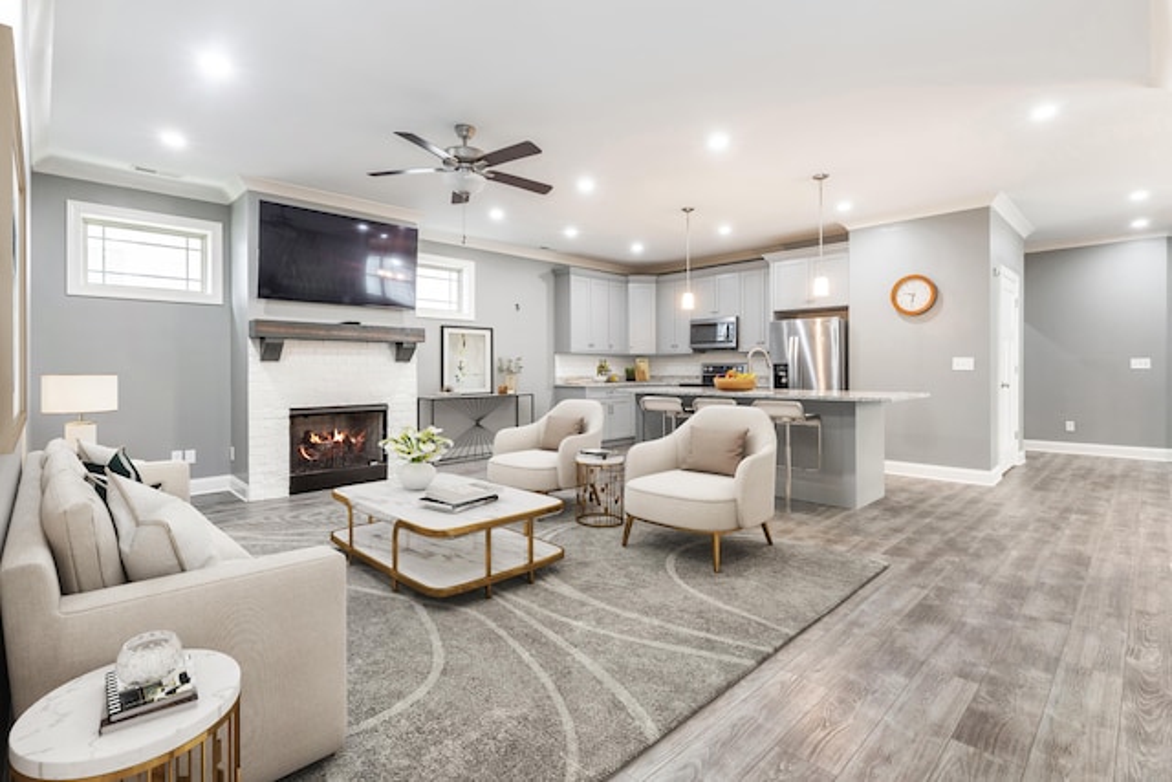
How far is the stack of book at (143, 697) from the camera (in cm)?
105.4
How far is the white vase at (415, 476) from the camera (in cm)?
332.8
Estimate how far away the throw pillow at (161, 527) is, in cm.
149.2
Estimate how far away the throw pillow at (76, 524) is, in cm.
134.2
